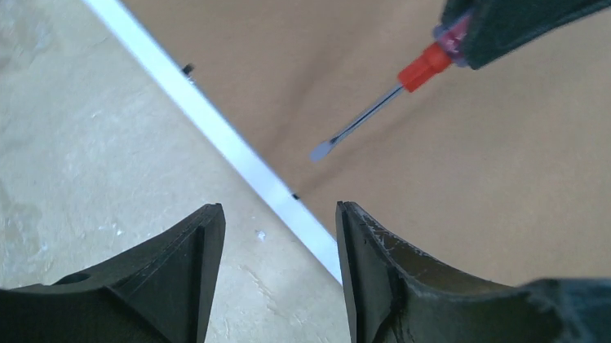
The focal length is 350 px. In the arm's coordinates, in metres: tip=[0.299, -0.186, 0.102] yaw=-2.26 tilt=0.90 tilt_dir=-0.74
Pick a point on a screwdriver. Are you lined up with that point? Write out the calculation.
Screwdriver: at (442, 54)
Spot straight below the gripper: (278, 198)
Error right in the picture ≈ 0.063 m
Error up in the picture ≈ 0.064 m
Picture right, in the arm's axes = (cos(yaw), sin(yaw)) = (cos(-2.26), sin(-2.26)) = (-0.636, -0.772)
Picture up, in the arm's axes = (-sin(yaw), cos(yaw)) = (0.772, -0.636)
Move = error right · picture right + error up · picture up = 0.063 · (-0.636, -0.772) + 0.064 · (0.772, -0.636) = (0.009, -0.089) m
New position = tip + move = (0.299, -0.186) + (0.009, -0.089) = (0.308, -0.275) m
Distance to move = √(0.009² + (-0.089)²) = 0.089 m
Lined up (within 0.02 m)? 0.089 ≥ 0.02, so no
